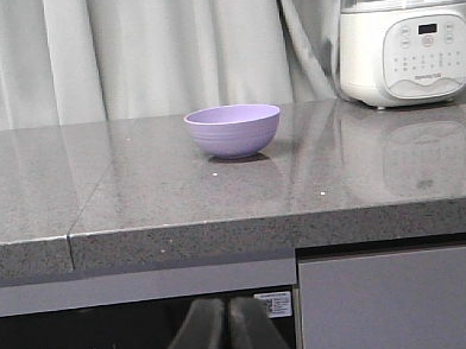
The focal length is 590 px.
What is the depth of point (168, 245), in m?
0.603
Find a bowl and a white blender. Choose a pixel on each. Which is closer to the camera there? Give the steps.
Bowl: pixel (230, 131), depth ≈ 77.0 cm
White blender: pixel (403, 18), depth ≈ 97.0 cm
Comparison: 77.0 < 97.0
Closer to the camera: bowl
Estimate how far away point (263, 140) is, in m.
0.800
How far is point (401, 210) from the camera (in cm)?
60.2
